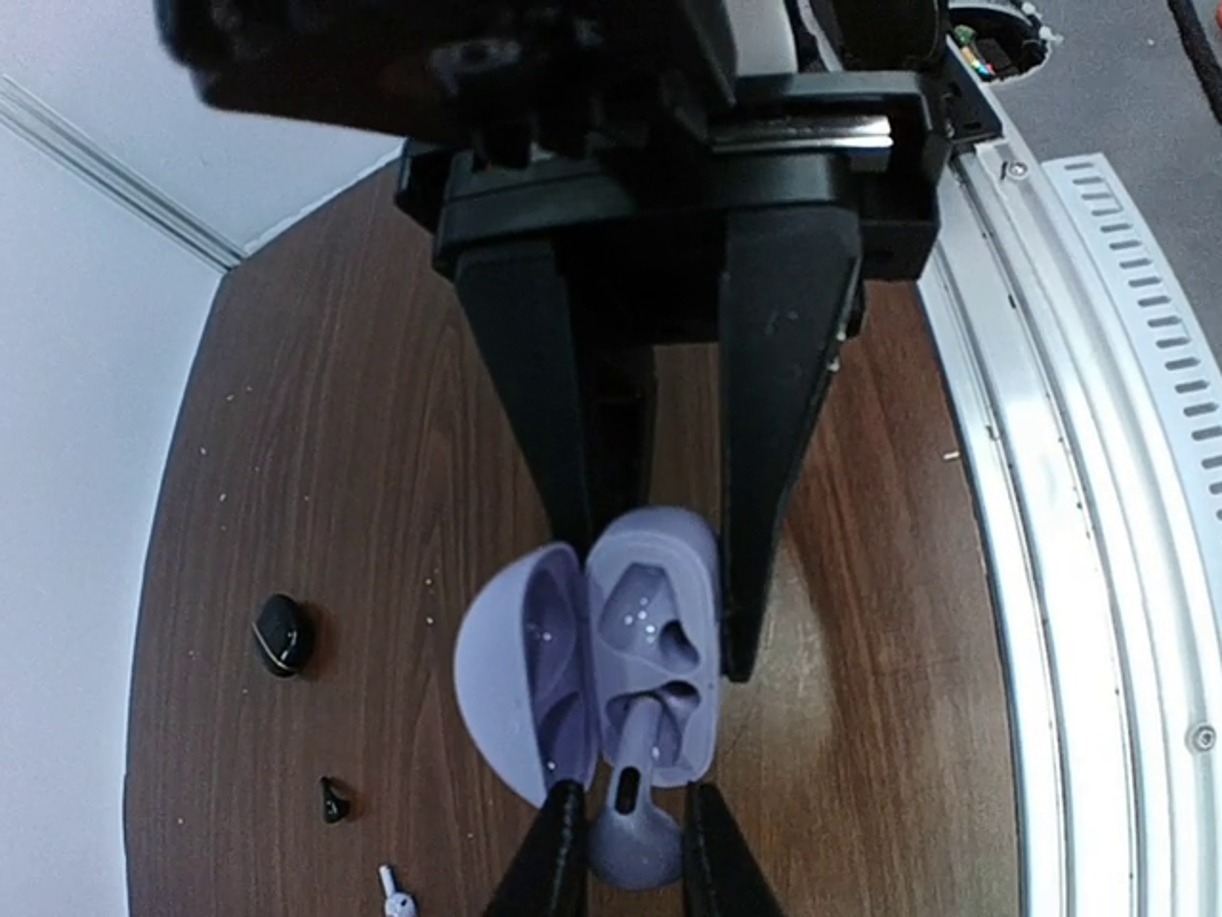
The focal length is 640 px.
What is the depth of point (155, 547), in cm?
52.7
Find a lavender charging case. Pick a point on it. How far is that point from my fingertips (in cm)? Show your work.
Where the fingertips would meet: pixel (634, 811), depth ≈ 9.3 cm
Lavender charging case: pixel (566, 644), depth ≈ 9.8 cm
Forward = object depth − fingertip depth = 9.8 − 9.3 = 0.5 cm
Right of the fingertips ≈ -1.1 cm
Down from the fingertips ≈ -2.7 cm
Distance = √(forward² + right² + down²) = √(0.5² + (-1.1)² + (-2.7)²) = 3.0 cm
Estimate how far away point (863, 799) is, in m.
0.21
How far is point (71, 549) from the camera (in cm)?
47.4
